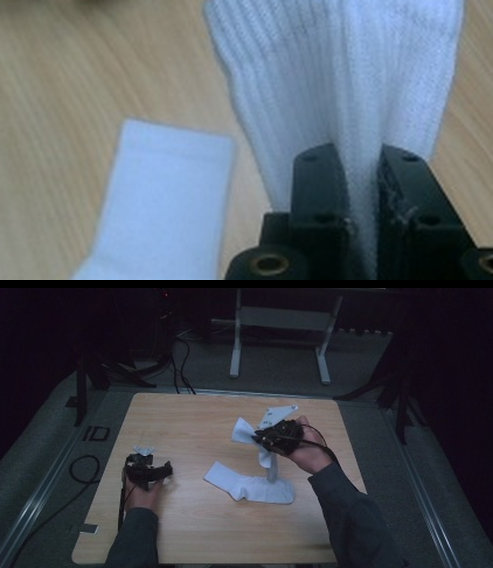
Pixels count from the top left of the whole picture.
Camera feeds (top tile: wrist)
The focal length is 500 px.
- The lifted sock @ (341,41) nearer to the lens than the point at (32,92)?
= yes
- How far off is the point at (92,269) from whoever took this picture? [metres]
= 0.284
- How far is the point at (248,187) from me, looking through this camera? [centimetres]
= 32.4
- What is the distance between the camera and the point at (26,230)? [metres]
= 0.288
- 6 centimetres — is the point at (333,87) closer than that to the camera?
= no
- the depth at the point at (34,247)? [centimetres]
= 28.5
